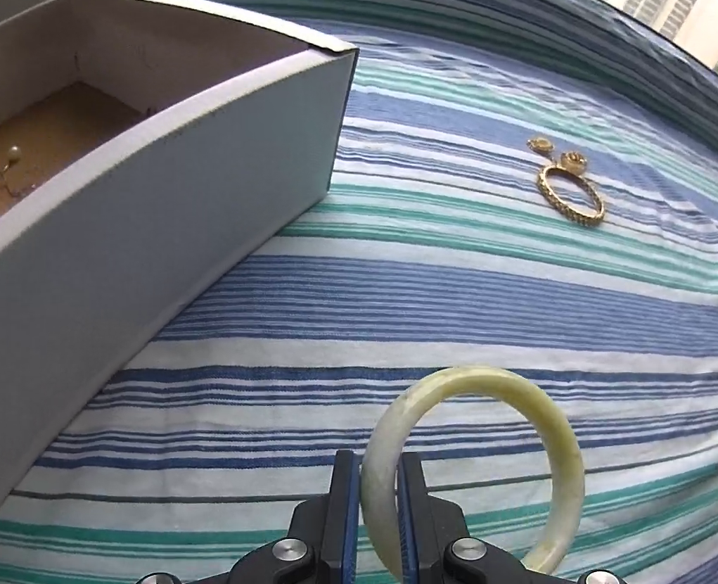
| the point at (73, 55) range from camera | 29.9 centimeters |
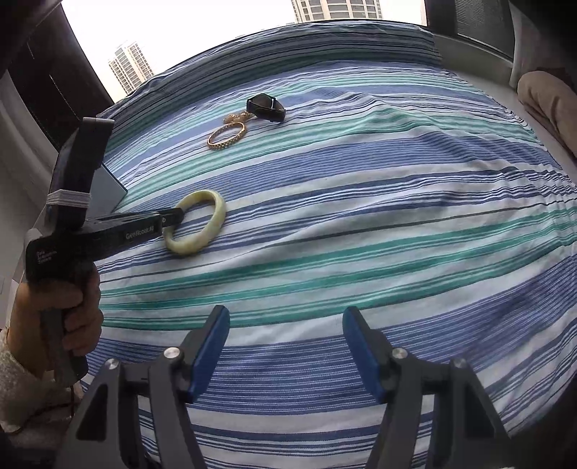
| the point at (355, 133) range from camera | 23.2 centimeters |
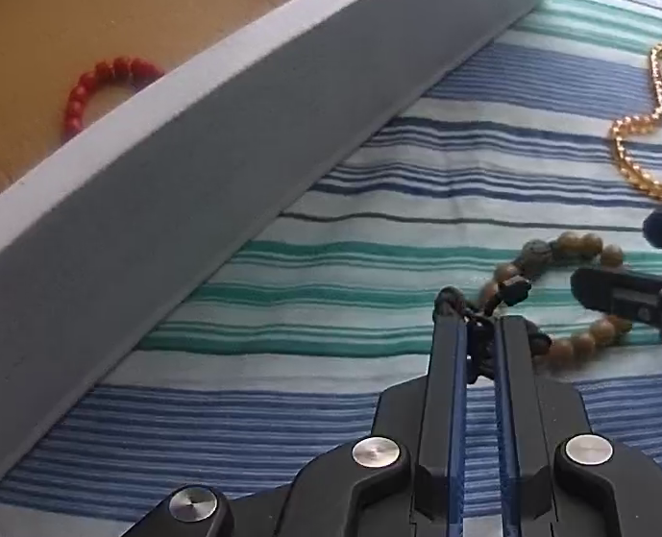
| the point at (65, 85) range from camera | 27.5 centimeters |
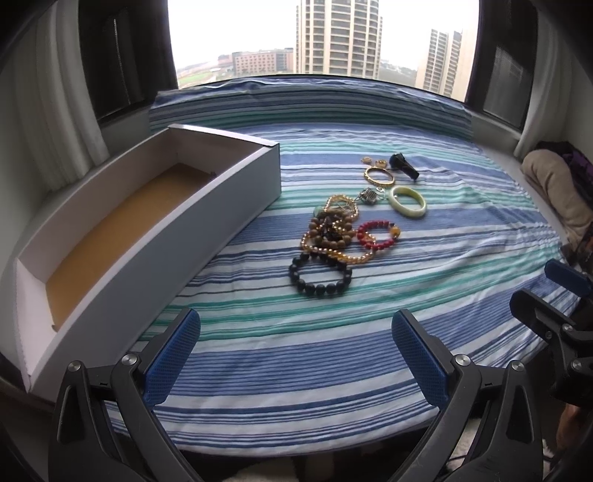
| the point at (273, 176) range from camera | 34.7 centimeters |
